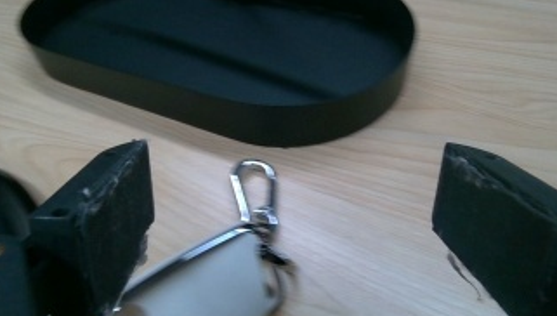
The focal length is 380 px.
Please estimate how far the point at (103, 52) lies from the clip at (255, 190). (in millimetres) 182
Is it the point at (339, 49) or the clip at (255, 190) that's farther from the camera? point at (339, 49)
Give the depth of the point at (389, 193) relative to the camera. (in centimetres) 18.4
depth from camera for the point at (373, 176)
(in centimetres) 19.1
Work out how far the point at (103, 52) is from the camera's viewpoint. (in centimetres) 28.2
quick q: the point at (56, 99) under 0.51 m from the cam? yes
